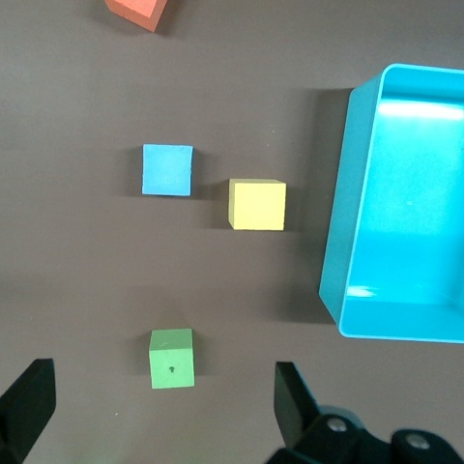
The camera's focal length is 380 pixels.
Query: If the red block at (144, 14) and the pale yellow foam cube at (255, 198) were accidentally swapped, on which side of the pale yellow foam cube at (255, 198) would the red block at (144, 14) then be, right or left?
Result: right
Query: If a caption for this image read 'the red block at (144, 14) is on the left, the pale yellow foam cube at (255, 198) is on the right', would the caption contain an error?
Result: no
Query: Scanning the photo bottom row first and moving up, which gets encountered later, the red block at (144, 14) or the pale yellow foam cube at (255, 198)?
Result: the red block
